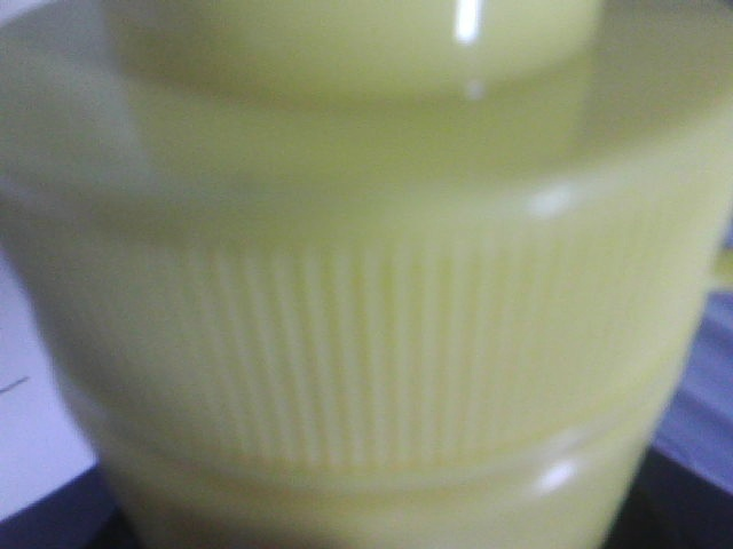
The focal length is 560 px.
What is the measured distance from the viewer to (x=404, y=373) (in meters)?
0.084

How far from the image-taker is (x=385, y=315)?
0.086 metres

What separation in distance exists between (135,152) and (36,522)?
0.122 meters

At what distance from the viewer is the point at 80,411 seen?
0.288ft

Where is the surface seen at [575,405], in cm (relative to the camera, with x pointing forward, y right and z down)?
(10.9, 4.1, 2.8)

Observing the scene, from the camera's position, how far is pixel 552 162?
0.614ft

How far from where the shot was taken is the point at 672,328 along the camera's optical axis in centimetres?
26.0

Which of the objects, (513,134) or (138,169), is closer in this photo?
(138,169)

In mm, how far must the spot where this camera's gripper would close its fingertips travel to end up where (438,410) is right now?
35

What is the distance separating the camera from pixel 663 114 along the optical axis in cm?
23.2

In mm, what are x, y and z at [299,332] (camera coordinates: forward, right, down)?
(84, -9, 11)

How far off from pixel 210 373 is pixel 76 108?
0.136m

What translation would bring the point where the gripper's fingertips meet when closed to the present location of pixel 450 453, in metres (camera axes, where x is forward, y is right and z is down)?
(-0.008, 0.014, 0.005)

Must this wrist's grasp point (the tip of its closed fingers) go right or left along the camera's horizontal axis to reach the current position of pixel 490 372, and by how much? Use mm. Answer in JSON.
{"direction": "right", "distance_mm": 17}

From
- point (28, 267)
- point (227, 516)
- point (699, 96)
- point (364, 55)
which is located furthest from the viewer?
point (699, 96)

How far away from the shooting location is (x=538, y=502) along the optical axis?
6.9 cm

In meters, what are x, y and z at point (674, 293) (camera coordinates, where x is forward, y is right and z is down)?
(0.243, 0.133, 0.014)

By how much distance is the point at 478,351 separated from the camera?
89mm

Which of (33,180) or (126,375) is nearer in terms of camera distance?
(126,375)

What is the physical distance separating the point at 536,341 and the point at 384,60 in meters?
0.133

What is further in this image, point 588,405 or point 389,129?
point 389,129

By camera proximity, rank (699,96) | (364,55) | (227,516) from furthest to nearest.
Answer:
1. (699,96)
2. (364,55)
3. (227,516)

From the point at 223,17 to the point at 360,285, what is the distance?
195mm

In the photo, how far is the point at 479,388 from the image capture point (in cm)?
9.0

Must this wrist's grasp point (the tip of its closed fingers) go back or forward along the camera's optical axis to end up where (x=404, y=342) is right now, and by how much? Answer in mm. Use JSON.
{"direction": "back", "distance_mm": 31}

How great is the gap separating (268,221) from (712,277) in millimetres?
200

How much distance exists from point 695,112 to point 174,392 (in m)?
0.224
